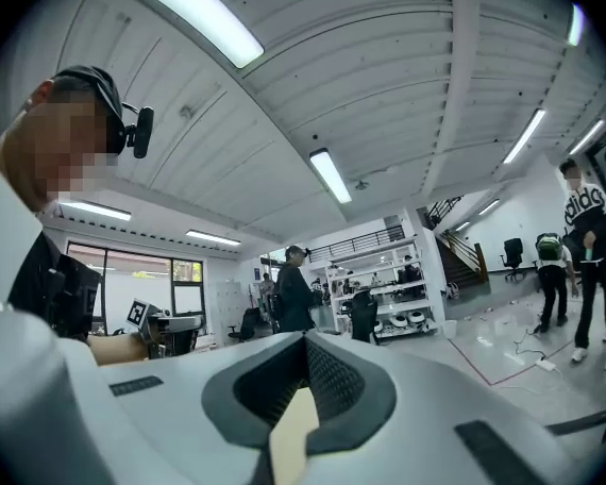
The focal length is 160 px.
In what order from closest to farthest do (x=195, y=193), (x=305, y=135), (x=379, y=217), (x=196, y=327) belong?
(x=196, y=327) < (x=305, y=135) < (x=195, y=193) < (x=379, y=217)

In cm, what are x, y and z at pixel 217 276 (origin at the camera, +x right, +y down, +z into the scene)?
(-255.2, 97.8, 439.6)

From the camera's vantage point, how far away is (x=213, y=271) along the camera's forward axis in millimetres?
4331

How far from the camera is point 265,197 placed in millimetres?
2611

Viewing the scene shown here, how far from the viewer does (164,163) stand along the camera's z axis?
1465mm

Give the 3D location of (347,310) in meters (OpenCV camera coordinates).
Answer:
(0.901, 1.371, 3.048)

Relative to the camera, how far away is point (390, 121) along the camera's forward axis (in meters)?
1.480

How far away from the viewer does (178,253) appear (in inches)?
146.59

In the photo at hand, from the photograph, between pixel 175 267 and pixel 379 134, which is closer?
pixel 379 134

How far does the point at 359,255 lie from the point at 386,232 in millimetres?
6483

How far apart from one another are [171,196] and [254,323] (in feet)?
11.714

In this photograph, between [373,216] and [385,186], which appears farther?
[373,216]

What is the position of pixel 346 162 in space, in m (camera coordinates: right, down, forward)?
(0.598, -1.128, 2.097)

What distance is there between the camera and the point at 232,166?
1838 millimetres

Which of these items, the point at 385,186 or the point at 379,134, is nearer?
the point at 379,134

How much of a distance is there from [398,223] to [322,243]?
468.7 centimetres

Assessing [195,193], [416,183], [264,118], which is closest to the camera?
[264,118]

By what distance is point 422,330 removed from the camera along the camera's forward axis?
2.230m

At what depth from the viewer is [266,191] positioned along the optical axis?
248.9 cm

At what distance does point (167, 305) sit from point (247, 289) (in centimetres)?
250.5

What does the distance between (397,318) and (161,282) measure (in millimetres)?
5495

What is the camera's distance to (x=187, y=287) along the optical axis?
3.778 meters

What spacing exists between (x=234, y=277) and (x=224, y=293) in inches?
36.76
